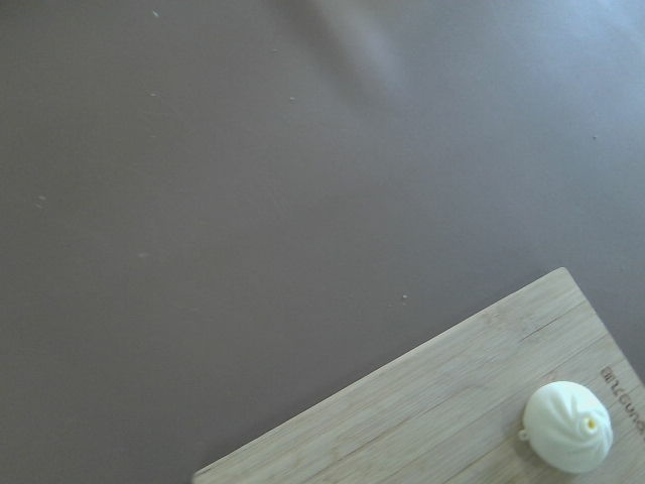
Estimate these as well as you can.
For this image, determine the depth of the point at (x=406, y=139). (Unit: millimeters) Somewhere near 447 mm.
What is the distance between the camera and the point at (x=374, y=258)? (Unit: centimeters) Around 39.6 cm.
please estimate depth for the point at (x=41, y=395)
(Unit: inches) The point at (x=41, y=395) sits about 12.3 in away.
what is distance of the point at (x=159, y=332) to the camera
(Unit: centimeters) About 34.2 cm from the camera.
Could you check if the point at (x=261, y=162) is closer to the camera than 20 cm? no
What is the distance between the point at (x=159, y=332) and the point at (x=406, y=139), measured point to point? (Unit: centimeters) Roughly 27.8 cm.
